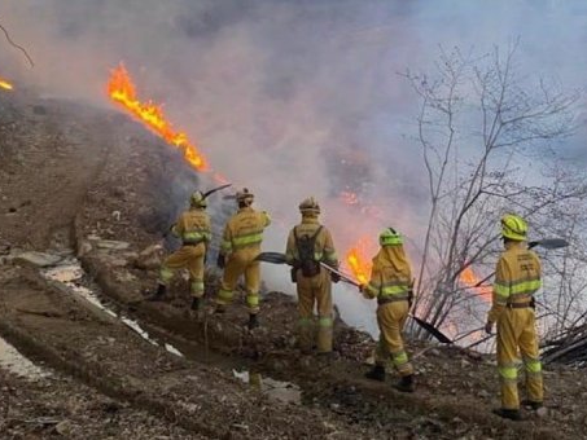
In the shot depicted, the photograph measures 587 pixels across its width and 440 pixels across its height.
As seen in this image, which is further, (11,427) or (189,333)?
(189,333)

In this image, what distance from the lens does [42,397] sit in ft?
21.8

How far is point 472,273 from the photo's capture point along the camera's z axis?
16356mm

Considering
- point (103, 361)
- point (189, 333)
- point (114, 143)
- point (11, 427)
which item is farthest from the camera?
point (114, 143)

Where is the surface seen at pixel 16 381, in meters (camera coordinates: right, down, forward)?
(-2.78, 1.62, 6.95)

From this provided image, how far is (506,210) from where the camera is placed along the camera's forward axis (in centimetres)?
1417

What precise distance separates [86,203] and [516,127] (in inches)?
351

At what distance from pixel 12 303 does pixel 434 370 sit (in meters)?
5.38

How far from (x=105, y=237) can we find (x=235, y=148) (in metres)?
12.6

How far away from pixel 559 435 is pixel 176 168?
43.4 feet

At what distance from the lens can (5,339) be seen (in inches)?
313

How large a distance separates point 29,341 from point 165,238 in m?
5.07

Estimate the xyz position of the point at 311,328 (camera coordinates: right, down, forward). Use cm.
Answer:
(22, 132, 838)

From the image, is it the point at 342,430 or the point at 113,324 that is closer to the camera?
the point at 342,430

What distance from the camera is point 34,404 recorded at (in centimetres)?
648

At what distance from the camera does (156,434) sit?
6154 mm

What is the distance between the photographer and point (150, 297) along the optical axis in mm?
9478

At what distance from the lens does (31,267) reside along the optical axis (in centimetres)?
1037

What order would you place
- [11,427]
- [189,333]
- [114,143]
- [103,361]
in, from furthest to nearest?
1. [114,143]
2. [189,333]
3. [103,361]
4. [11,427]

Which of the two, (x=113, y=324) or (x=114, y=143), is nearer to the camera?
(x=113, y=324)

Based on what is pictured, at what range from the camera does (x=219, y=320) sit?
886cm

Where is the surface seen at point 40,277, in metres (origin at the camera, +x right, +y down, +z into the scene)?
(-3.63, 0.83, 9.96)

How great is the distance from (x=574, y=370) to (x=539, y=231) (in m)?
6.46
